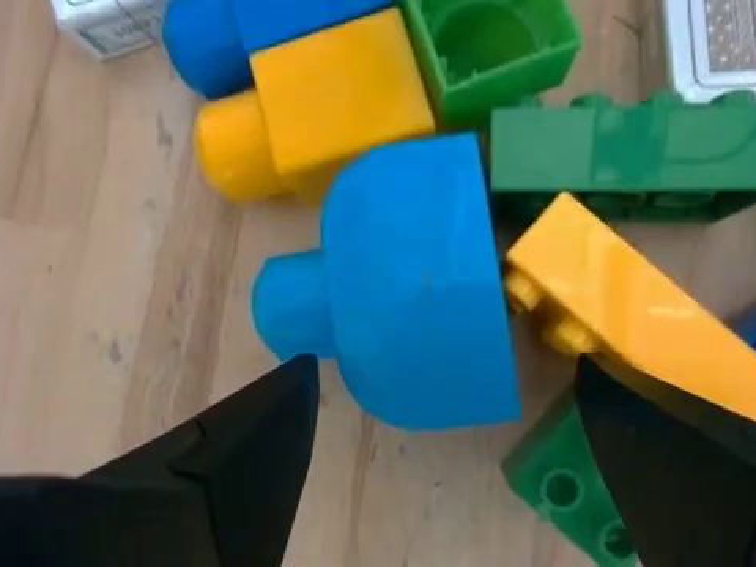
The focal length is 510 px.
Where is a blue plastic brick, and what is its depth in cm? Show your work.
Position in the image: (383, 301)
Edge pixels: (354, 161), (398, 425)
Apparent size = √((398 - 354)² + (425 - 161)²) = 268 px
Physical size ≈ 5.9 cm
Distance = focal length · physical size / apparent size = 510 · 5.9 / 268 = 11.2 cm
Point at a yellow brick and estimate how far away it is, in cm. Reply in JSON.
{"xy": [613, 309], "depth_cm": 10.5}
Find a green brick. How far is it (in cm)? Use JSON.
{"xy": [667, 159], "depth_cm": 11.0}
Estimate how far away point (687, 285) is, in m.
0.133
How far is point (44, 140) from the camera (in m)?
0.156
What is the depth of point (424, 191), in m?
0.112
